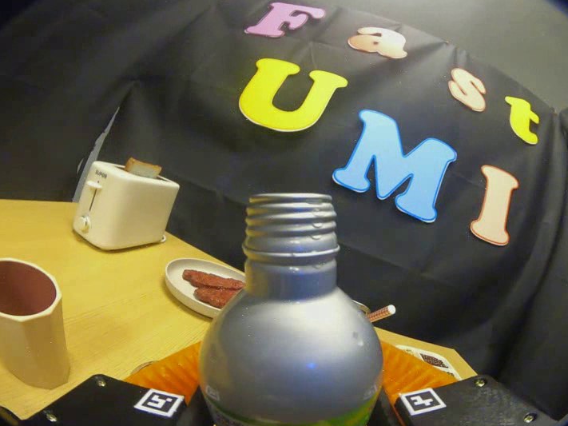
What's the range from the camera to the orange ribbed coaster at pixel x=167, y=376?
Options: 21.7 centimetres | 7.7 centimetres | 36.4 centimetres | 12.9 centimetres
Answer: 7.7 centimetres
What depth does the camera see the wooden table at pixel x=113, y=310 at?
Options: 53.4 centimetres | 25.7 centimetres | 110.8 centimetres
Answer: 25.7 centimetres
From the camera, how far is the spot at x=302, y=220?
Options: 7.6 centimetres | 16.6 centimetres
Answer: 7.6 centimetres
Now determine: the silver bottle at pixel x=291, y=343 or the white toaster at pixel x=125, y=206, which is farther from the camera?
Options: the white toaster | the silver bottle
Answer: the white toaster
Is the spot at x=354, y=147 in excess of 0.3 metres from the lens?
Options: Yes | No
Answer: Yes
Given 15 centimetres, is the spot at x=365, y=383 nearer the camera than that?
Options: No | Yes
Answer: Yes
